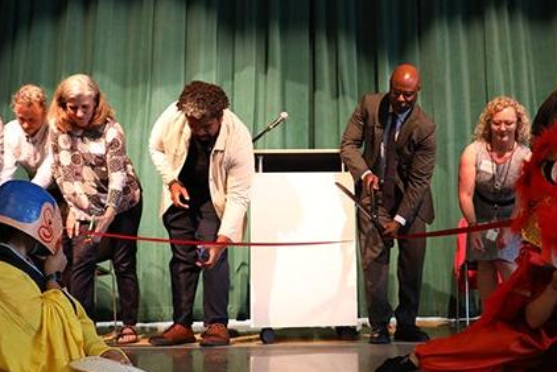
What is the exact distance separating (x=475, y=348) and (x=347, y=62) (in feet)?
12.6

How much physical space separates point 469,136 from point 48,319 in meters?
4.53

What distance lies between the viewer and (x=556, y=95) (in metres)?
3.85

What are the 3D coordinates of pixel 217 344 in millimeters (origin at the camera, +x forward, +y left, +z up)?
(4013, 316, -824)

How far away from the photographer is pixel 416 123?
4124 millimetres

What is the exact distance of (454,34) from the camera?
20.0 ft

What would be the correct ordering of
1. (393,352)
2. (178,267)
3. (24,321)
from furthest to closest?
(178,267) > (393,352) > (24,321)

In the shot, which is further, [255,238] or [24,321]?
[255,238]

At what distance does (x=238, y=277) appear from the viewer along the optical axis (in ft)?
18.8

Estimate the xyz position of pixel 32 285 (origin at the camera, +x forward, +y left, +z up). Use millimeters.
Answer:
(2053, 641, -260)

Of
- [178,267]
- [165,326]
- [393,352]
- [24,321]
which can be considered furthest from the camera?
[165,326]

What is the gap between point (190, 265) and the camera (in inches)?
164

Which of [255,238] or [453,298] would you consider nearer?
[255,238]

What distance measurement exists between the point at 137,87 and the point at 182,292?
2.41 meters

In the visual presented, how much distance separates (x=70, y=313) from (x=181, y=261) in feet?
6.91

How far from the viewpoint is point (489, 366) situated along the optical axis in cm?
244

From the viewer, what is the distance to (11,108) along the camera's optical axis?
6108 mm

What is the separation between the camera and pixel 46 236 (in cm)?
213

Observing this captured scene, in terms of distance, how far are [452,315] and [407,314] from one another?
5.75ft

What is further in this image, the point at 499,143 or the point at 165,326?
the point at 165,326

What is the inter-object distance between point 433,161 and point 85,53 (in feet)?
10.8

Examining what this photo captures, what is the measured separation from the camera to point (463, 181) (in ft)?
13.3

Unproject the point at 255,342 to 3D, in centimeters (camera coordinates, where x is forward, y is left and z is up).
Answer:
(429, 13, -87)
